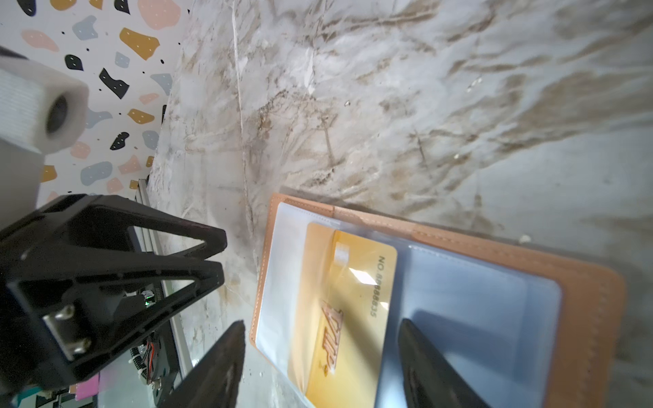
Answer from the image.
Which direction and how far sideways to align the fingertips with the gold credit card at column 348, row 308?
Best guess: 0.5 in to the right.
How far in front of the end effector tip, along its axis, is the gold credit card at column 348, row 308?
Roughly 0.6 in ahead of the tips.
